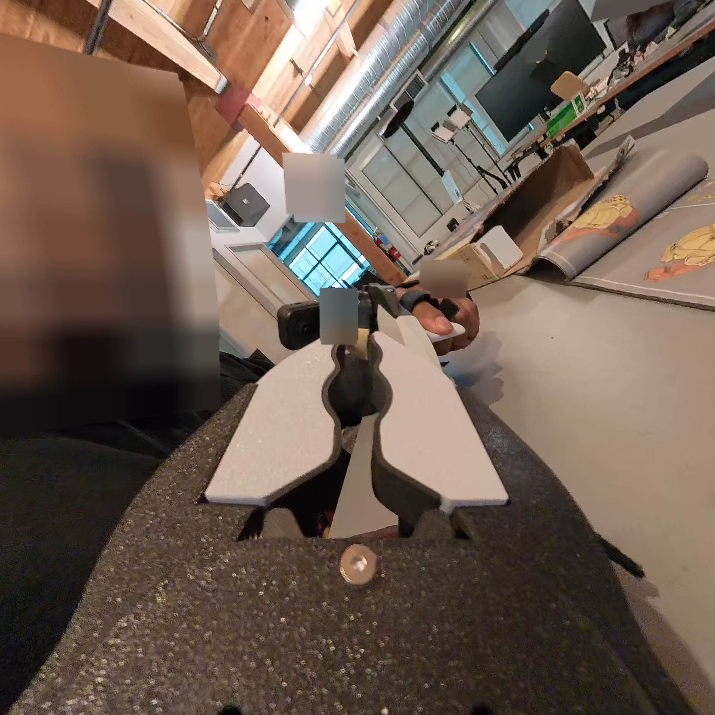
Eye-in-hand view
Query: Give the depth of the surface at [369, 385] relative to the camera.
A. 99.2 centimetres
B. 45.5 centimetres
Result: B
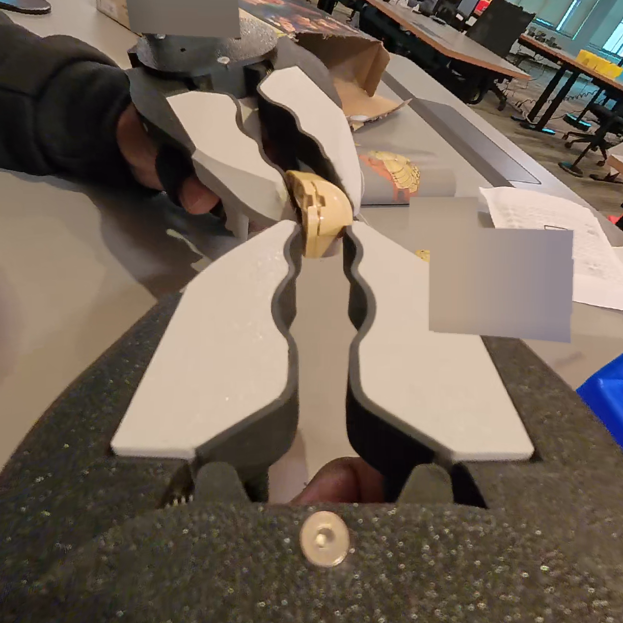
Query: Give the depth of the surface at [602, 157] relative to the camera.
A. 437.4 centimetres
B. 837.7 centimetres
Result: A
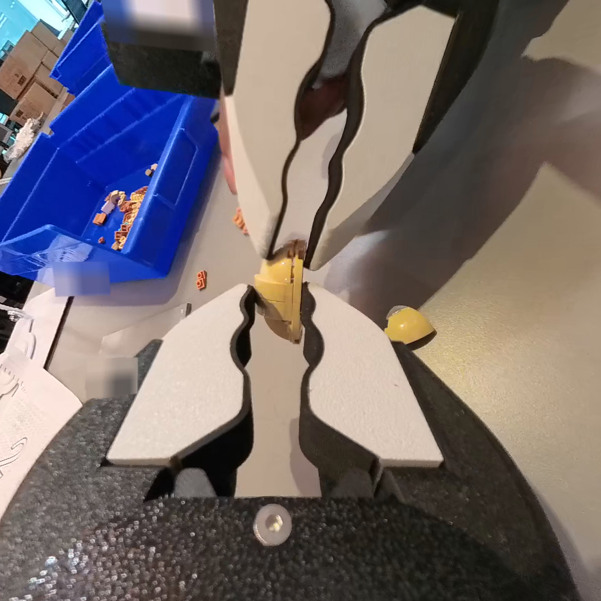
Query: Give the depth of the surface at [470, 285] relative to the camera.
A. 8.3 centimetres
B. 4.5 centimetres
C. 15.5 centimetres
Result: C
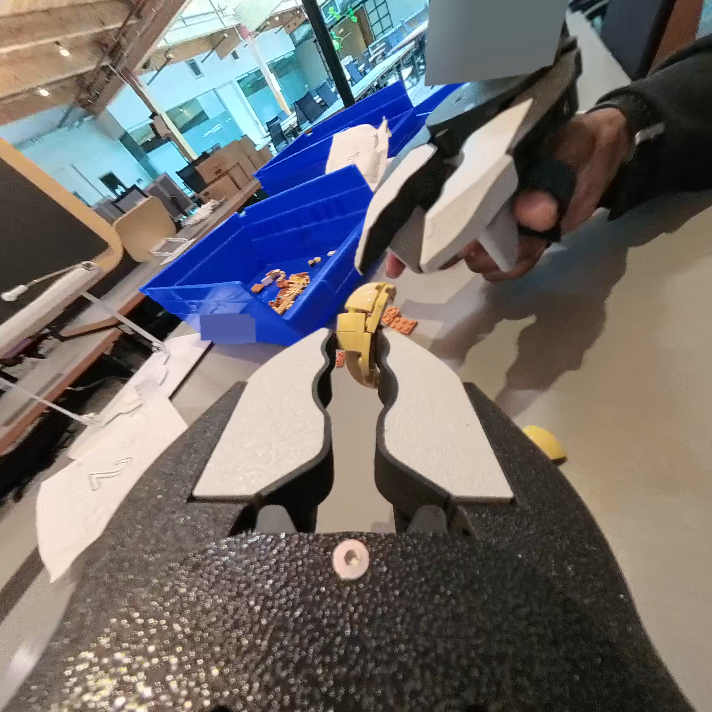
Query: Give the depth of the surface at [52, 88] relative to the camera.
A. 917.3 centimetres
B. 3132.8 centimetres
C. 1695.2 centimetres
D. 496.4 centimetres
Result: D
